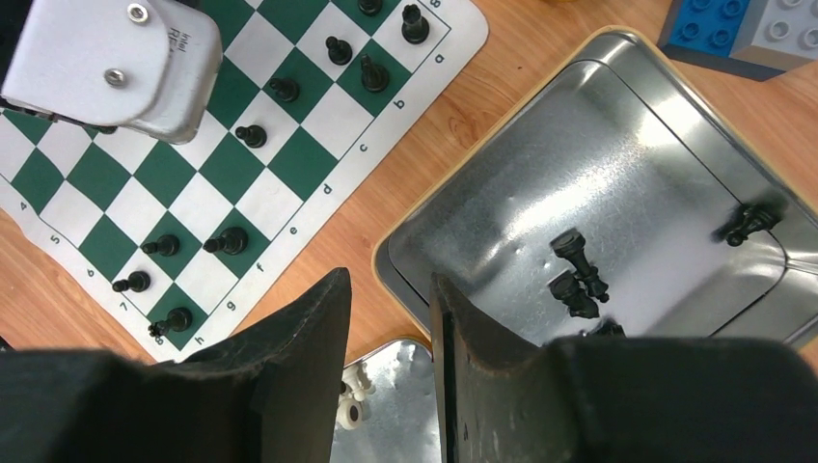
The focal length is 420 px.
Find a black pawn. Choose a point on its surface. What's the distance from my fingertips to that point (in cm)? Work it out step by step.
Where the fingertips would meet: pixel (388, 279), depth ≈ 14.9 cm
Black pawn: pixel (229, 243), depth ≈ 27.8 cm
Ahead = object depth - fingertip depth = 27.8 - 14.9 = 12.9 cm
Right of the fingertips ≈ -11.2 cm
Down from the fingertips ≈ -0.8 cm
Straight-line distance = √(ahead² + right² + down²) = √(12.9² + (-11.2)² + (-0.8)²) = 17.1 cm
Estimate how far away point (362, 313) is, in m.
0.286
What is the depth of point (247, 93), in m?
0.283
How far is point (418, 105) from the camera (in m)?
0.268
